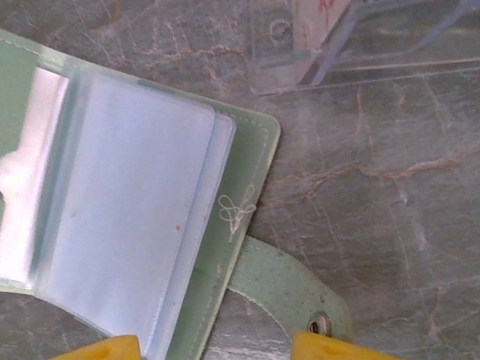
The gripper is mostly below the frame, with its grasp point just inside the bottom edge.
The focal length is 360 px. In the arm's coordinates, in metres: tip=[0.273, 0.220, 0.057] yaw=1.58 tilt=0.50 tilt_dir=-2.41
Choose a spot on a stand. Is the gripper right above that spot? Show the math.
Stand: at (355, 55)
Where the gripper would land: (251, 300)
Gap right in the image ≈ 0.033 m
Gap up in the image ≈ 0.085 m
Image right, in the arm's axes = (cos(yaw), sin(yaw)) = (cos(1.58), sin(1.58)) = (-0.009, 1.000)
Image up, in the arm's axes = (-sin(yaw), cos(yaw)) = (-1.000, -0.009)
Move = gap right * image right + gap up * image up = 0.033 * (-0.009, 1.000) + 0.085 * (-1.000, -0.009) = (-0.085, 0.032) m
Target = tip + move = (0.273, 0.220) + (-0.085, 0.032) = (0.188, 0.252) m
Length of the move = sqrt((-0.085)^2 + 0.032^2) = 0.091 m
Lined up (within 0.02 m)? 0.091 >= 0.02, so no
